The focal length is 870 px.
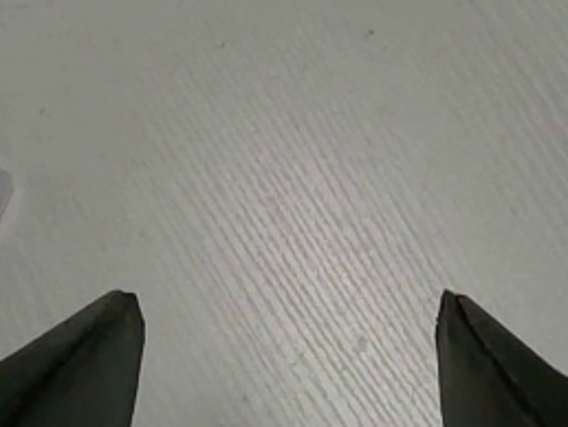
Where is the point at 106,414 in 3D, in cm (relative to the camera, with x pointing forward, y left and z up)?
(12.9, 2.6, -3.0)

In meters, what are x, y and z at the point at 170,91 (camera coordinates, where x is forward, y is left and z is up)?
(0.301, 0.039, 0.042)

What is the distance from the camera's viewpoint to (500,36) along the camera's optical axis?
0.32 m

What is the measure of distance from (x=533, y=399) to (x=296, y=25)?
0.23 m

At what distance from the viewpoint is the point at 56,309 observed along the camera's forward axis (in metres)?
0.28

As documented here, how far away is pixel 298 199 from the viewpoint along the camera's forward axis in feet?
0.96

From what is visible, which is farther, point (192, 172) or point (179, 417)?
point (192, 172)

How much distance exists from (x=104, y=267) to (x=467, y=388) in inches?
7.14

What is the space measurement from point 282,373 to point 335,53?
11.5 cm

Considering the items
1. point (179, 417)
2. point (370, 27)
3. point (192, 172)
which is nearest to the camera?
point (179, 417)

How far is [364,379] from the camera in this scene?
276 millimetres

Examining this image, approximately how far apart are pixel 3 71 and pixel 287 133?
10.0 centimetres

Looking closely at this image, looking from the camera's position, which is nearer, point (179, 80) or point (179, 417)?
point (179, 417)

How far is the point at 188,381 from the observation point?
0.27 metres

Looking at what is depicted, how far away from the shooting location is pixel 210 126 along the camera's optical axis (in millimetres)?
298

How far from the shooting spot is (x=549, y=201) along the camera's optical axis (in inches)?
11.72

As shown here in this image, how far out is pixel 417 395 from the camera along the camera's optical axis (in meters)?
0.28

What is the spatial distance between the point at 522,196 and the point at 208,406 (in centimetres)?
12.8

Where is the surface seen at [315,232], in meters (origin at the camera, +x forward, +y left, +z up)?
(0.289, -0.011, -0.006)

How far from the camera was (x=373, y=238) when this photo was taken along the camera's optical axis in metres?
0.29

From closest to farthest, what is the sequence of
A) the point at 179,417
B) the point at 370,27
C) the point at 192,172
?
1. the point at 179,417
2. the point at 192,172
3. the point at 370,27
